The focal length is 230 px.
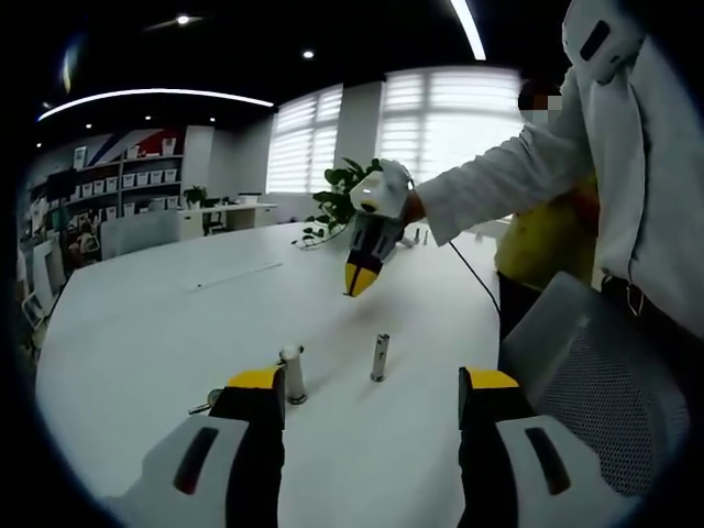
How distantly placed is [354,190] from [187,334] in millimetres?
337

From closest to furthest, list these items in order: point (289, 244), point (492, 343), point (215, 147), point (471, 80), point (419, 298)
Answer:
point (492, 343) < point (419, 298) < point (289, 244) < point (471, 80) < point (215, 147)

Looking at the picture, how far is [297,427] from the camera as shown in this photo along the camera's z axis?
7.00 inches

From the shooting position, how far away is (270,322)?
0.349 m

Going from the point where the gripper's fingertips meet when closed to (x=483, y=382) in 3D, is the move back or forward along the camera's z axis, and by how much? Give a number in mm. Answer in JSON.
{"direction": "back", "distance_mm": 28}

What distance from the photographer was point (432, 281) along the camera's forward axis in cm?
61.3

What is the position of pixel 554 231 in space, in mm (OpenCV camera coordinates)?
(540, -105, 509)

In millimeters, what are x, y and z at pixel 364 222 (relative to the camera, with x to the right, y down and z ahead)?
(-6, -70, 357)

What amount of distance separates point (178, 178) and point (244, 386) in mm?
5295

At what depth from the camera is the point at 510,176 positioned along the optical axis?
295mm

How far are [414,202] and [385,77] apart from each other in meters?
3.006

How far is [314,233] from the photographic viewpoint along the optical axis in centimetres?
80.0

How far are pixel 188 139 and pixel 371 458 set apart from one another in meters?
5.618

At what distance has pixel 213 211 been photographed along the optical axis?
2.571 metres

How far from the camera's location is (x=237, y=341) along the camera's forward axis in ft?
0.943

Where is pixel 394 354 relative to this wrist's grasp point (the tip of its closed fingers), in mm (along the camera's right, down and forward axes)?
(33, 63, 192)

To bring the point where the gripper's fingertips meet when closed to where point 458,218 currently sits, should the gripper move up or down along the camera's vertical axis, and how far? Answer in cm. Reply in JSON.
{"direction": "up", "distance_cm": 13.9}

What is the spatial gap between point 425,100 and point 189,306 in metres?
2.819

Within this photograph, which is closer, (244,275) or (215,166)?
(244,275)

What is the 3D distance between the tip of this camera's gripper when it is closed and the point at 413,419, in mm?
136

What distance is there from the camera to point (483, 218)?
0.347 m

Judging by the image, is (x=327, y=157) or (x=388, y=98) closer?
(x=388, y=98)

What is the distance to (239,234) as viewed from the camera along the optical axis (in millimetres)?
990

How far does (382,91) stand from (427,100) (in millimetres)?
622

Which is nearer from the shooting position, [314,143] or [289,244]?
[289,244]

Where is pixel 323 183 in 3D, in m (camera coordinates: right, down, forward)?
(-0.633, -1.208, 3.128)

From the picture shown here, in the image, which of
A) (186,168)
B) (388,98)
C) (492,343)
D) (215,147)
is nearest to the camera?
(492,343)
